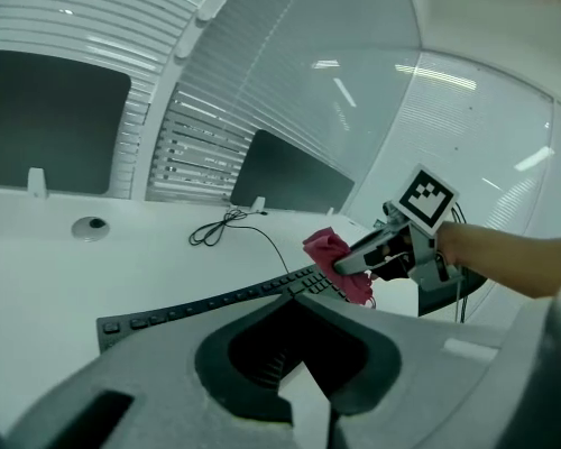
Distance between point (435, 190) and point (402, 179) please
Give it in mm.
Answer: about 1105 mm
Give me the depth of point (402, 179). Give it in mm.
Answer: about 989 mm
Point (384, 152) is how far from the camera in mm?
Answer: about 1062 mm
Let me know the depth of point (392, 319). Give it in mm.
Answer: about 67 mm
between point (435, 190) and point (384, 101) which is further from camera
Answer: point (384, 101)
